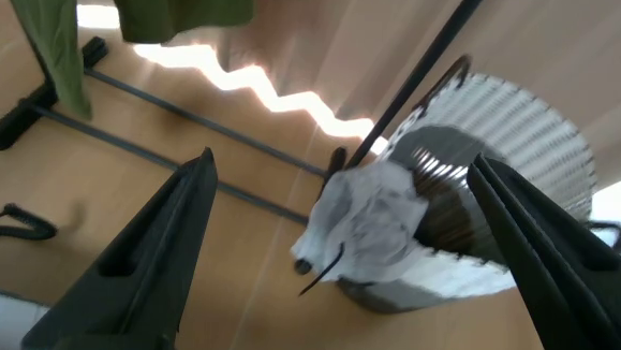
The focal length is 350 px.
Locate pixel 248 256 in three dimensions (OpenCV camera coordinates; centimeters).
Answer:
(-14.2, 18.8, 81.0)

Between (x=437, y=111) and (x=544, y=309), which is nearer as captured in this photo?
(x=544, y=309)

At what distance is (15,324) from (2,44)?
0.786 m

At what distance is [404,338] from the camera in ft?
2.666

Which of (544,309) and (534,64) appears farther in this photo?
(534,64)

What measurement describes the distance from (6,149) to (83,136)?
14.7cm

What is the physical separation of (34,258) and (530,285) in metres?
0.866

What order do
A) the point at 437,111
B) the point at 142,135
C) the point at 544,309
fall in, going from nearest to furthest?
1. the point at 544,309
2. the point at 437,111
3. the point at 142,135

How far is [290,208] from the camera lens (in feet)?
2.948

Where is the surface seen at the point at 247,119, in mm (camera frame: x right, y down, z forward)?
(-174, -153, 983)

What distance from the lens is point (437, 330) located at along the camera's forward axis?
84.3cm

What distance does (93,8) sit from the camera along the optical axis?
36.91 inches

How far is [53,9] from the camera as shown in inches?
19.04

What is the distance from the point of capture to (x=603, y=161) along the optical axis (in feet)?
3.187

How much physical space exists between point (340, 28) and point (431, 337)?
2.547ft

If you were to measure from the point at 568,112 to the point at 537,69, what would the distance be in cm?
18.0

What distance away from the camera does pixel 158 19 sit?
22.10 inches

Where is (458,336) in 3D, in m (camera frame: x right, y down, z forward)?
(0.370, 0.403, 0.850)

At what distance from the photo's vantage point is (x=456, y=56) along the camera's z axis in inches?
32.29

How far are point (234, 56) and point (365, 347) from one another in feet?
2.688

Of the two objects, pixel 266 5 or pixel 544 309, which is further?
pixel 266 5

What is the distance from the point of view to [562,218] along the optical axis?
0.422ft

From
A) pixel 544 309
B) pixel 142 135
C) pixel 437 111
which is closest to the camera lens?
pixel 544 309
